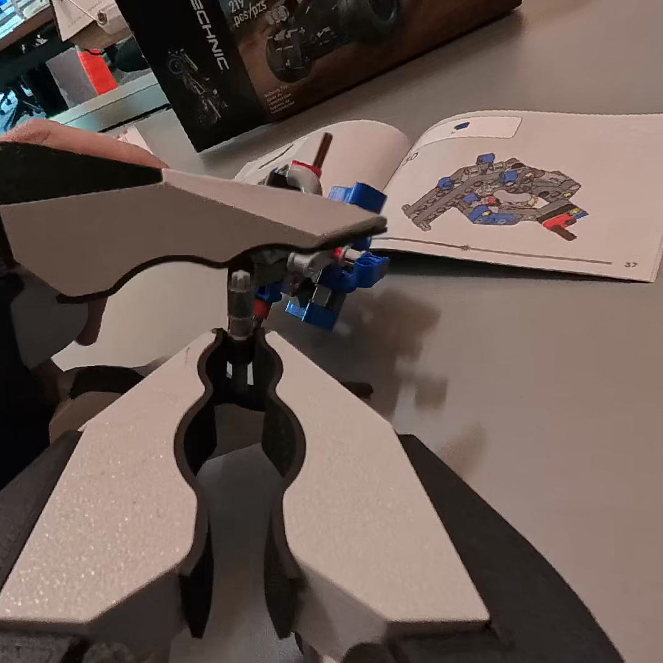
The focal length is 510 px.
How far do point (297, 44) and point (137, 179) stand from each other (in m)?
0.324

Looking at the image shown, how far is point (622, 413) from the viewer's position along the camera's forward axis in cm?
17.6

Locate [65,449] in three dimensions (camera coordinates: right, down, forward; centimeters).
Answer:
(-4.8, 2.1, 8.1)

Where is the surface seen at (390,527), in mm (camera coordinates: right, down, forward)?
(8, 30, 76)

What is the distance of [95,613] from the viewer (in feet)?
0.183

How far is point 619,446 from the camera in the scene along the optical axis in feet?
0.552

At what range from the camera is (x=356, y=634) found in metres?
0.064

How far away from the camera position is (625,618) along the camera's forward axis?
5.36 inches

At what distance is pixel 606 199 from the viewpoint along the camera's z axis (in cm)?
24.3

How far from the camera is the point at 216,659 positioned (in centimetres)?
14.9

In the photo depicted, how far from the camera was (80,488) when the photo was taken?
73 mm

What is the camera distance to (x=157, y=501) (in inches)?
2.90

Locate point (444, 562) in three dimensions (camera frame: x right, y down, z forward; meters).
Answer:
(0.015, 0.033, 0.072)
